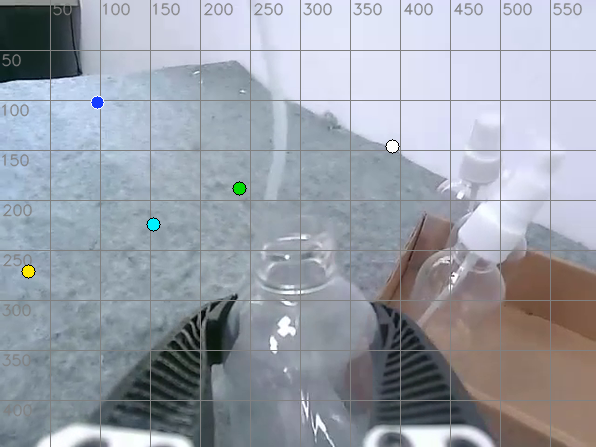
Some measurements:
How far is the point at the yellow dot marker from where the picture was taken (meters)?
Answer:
0.258 meters.
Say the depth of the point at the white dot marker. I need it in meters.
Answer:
0.528 meters.
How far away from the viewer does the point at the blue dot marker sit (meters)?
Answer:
0.446 meters.
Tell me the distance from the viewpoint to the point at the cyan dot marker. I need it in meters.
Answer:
0.310 meters.
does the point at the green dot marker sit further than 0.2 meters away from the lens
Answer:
Yes.
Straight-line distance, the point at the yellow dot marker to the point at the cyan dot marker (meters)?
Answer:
0.082 meters.
